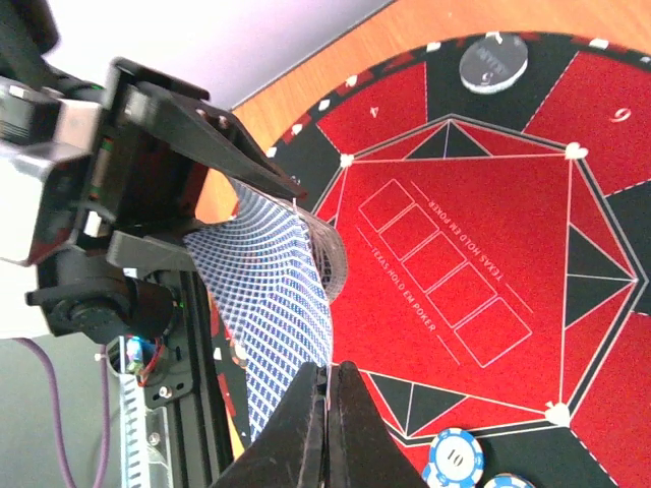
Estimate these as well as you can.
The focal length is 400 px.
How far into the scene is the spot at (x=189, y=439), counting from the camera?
Looks like 40.0 cm.
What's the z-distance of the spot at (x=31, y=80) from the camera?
Close to 20.3 cm.
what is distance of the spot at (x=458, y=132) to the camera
The spot at (x=458, y=132) sits about 37.7 cm away.
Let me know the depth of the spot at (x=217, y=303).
Maybe 16.3 cm.
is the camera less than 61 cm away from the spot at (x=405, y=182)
yes
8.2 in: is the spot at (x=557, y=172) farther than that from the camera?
yes
